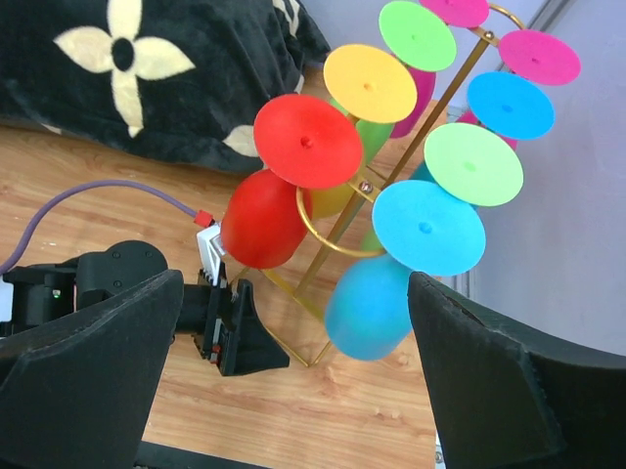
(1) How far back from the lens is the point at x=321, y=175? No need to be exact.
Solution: 0.25 m
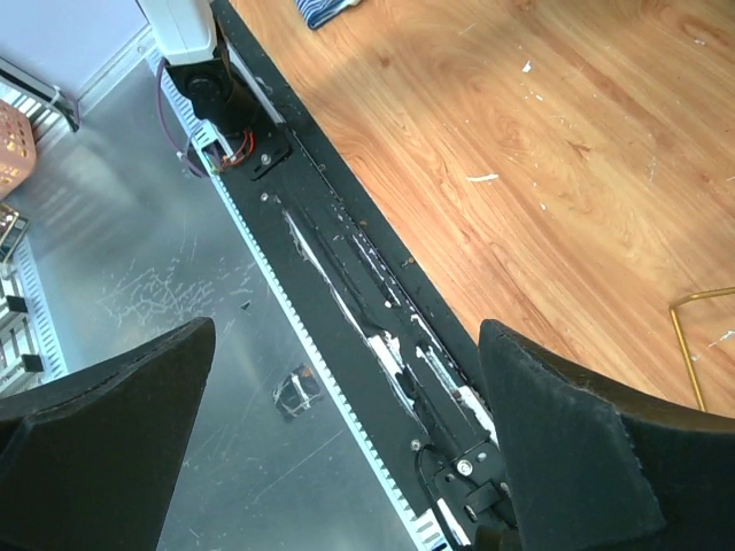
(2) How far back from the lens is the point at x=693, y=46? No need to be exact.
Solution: 0.44 m
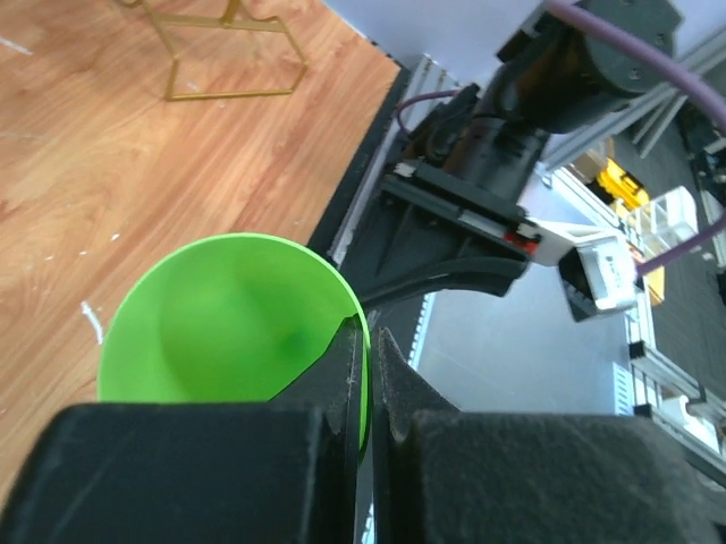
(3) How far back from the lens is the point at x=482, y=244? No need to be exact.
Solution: 0.26 m
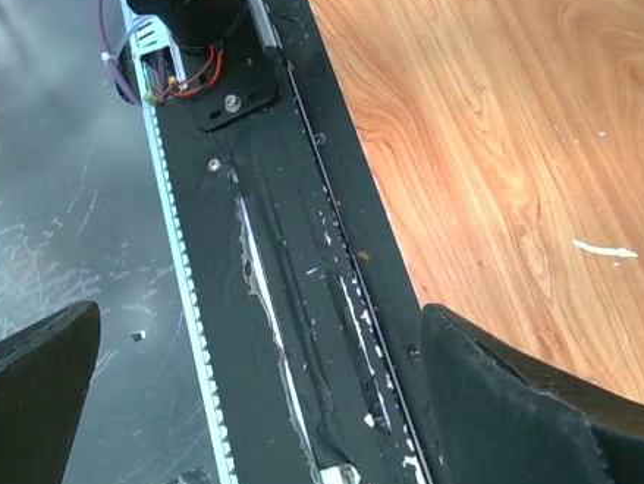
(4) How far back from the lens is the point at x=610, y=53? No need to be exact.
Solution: 0.37 m
